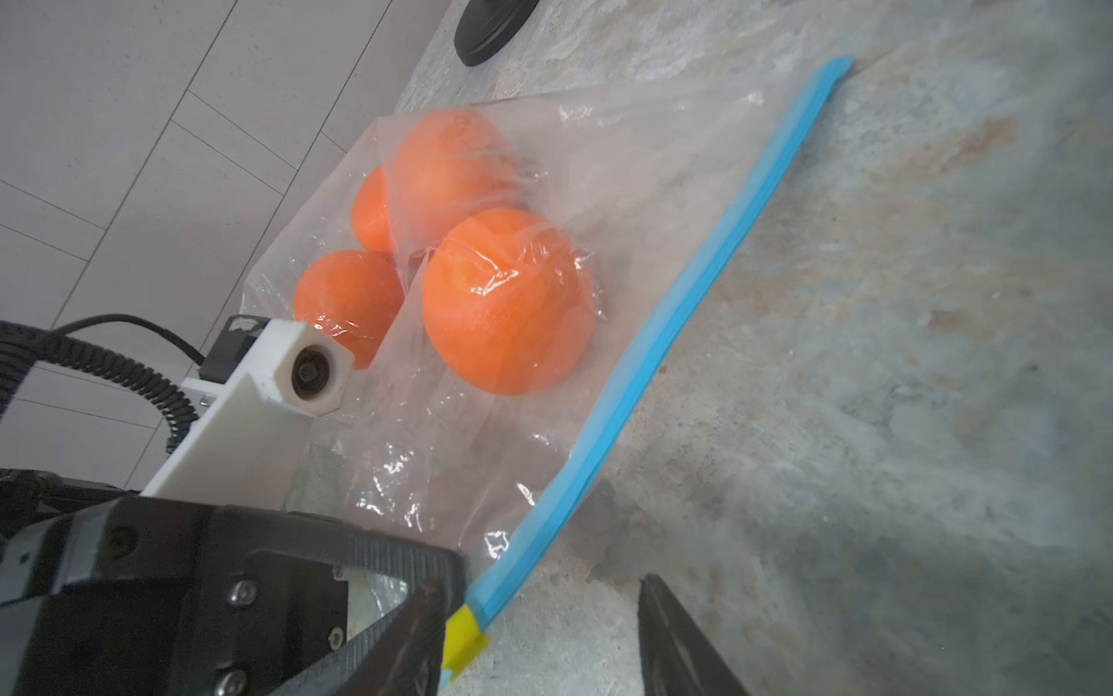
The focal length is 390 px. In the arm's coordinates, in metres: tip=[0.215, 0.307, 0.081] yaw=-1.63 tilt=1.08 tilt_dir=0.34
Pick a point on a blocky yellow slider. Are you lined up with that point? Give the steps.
Blocky yellow slider: pixel (465, 641)
Spot straight below the gripper: (656, 590)
Error right in the image ~ -0.021 m
Error up in the image ~ -0.011 m
Image right, in the arm's axes = (cos(yaw), sin(yaw)) = (cos(-1.63), sin(-1.63)) = (-0.059, -0.998)
Image up, in the arm's axes = (-sin(yaw), cos(yaw)) = (0.998, -0.059)
Move = error right * image right + error up * image up = -0.021 * (-0.059, -0.998) + (-0.011) * (0.998, -0.059) = (-0.010, 0.022) m
Target = tip + move = (0.215, 0.307) + (-0.010, 0.022) = (0.205, 0.329) m
Distance to move = sqrt((-0.010)**2 + 0.022**2) = 0.024 m
Lined up (within 0.02 m)? 0.024 >= 0.02, so no
